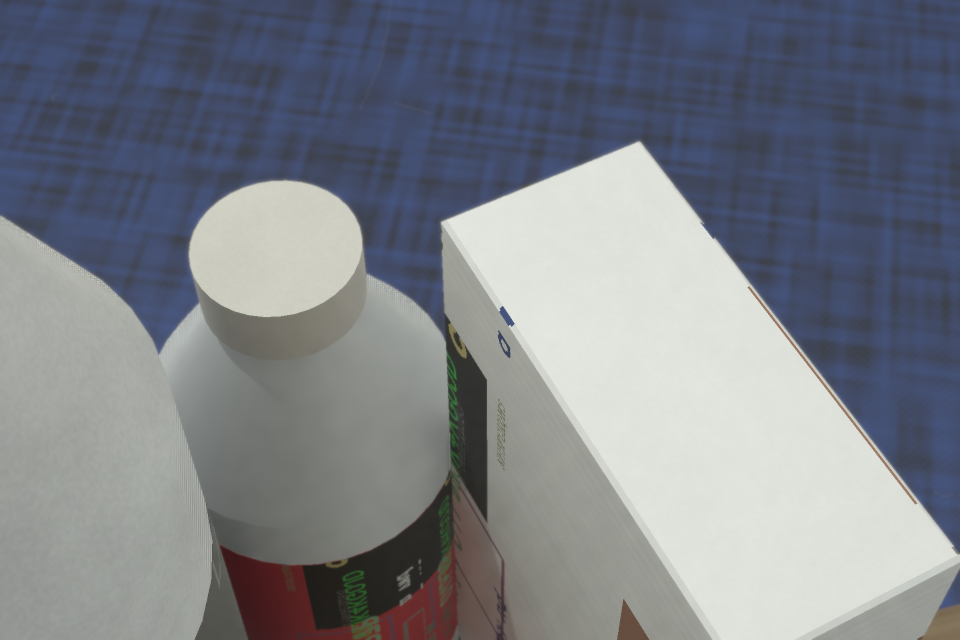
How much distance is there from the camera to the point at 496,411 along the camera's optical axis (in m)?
0.268

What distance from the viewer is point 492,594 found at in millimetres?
329

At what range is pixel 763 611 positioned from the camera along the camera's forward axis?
21.3cm

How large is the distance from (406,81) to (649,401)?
0.289 meters

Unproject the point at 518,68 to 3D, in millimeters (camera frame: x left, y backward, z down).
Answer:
(-12, -506, -81)

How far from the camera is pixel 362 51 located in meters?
0.511

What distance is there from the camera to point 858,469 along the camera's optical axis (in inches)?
8.89

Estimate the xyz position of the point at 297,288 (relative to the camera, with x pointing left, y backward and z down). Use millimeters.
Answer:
(31, -268, -5)

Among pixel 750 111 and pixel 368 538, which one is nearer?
pixel 368 538

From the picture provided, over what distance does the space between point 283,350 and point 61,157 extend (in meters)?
0.239

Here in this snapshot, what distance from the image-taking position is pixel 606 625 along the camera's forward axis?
0.257 metres

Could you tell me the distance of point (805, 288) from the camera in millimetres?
455

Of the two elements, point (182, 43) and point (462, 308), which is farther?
point (182, 43)

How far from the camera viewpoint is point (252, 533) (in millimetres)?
297

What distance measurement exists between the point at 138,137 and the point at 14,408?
1.050 feet

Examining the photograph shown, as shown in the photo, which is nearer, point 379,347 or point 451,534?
point 379,347

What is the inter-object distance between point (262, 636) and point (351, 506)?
60 millimetres
